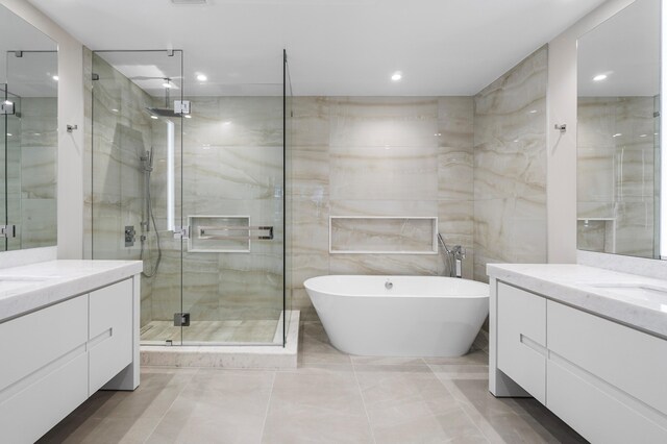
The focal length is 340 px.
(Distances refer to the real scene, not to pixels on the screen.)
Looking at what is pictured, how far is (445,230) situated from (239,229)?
2072mm

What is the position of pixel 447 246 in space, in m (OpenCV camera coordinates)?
(1.19, 0.26, 3.50)

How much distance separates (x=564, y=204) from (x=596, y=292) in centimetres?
114

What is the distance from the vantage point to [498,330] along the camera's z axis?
2.02 meters

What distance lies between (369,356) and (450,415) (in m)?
0.86

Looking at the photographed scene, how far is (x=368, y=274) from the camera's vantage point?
3.48 m

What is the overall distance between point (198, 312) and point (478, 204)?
2.82 m

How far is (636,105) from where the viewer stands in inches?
68.7

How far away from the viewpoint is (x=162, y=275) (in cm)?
282

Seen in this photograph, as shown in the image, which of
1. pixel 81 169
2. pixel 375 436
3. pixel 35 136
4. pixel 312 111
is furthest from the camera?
pixel 312 111

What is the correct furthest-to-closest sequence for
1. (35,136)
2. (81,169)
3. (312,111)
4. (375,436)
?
(312,111) → (81,169) → (35,136) → (375,436)

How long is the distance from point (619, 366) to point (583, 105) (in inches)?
63.4

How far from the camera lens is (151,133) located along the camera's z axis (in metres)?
2.77

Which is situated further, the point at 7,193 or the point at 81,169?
the point at 81,169

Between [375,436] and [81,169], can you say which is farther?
[81,169]

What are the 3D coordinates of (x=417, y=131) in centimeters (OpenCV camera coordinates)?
(87, -94, 349)

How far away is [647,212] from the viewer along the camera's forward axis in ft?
5.57

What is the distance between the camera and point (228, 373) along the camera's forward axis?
7.68 ft

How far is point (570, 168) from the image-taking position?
7.25 feet

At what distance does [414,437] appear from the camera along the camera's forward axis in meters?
1.68

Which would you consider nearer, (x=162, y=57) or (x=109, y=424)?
(x=109, y=424)

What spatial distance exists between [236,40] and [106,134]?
1304mm

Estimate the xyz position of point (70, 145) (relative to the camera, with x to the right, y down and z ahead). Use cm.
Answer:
(-185, -54, 235)
